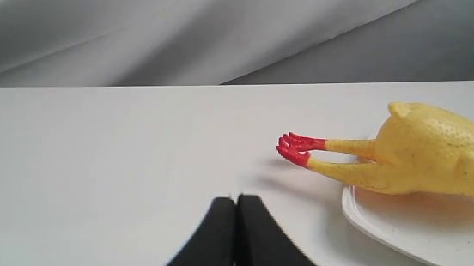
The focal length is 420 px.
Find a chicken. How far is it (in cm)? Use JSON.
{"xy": [426, 149], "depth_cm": 34.2}
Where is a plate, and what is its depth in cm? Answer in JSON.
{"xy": [454, 233], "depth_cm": 36.4}
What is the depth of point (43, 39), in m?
0.824
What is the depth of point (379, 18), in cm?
79.2
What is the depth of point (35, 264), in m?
0.362
